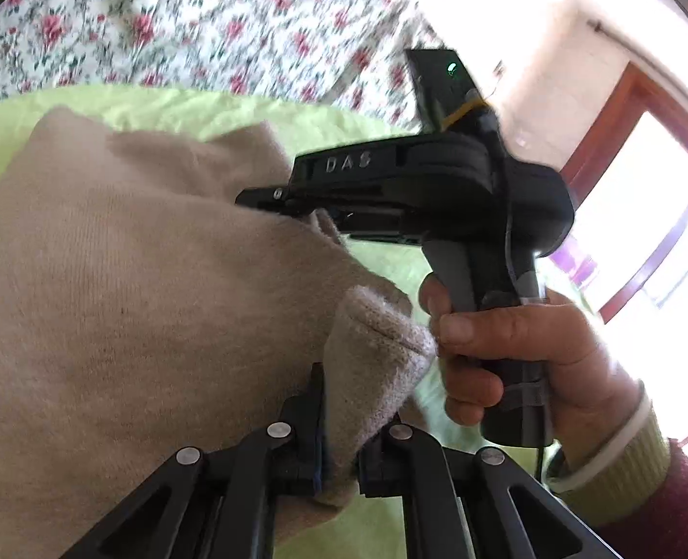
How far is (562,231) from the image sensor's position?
101 mm

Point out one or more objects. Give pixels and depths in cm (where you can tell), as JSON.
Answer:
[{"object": "beige knitted garment", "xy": [128, 286]}, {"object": "lime-green sheet", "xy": [370, 542], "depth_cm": 9.9}]

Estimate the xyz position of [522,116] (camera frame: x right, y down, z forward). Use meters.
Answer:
(1.111, -1.038, 1.428)

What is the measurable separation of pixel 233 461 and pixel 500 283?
12.7cm

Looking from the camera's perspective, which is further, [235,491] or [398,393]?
[398,393]

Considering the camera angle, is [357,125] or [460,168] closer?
[460,168]

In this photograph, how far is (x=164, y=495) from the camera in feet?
0.157

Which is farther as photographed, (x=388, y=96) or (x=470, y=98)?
(x=388, y=96)

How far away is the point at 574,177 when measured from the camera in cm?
132.9

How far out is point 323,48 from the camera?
0.425 metres

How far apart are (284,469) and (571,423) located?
0.463 feet

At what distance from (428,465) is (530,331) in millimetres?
81

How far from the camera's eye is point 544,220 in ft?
0.332

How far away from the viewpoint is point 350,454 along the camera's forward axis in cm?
7.5

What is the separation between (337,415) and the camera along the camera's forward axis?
7.9cm

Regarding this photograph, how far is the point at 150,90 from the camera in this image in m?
0.279

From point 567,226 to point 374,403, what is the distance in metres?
0.106

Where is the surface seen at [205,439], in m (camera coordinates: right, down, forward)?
(-0.055, 0.062, 0.096)
